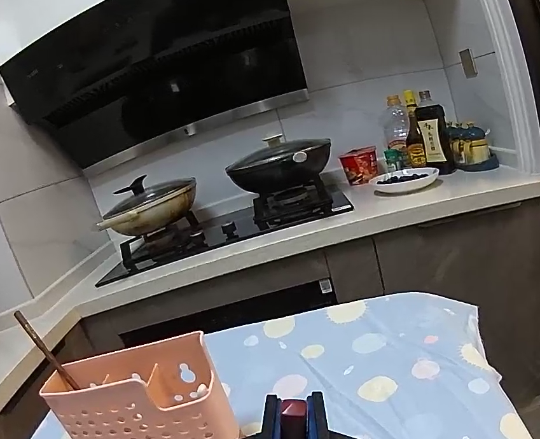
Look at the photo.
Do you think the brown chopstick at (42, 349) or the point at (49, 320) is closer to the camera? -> Looks like the brown chopstick at (42, 349).
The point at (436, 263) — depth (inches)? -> Around 36 in.
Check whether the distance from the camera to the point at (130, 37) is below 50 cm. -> No
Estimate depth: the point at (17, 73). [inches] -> Approximately 40 in.
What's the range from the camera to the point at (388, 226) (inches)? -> Looks like 35 in.
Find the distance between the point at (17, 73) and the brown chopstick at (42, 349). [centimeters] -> About 106 cm.
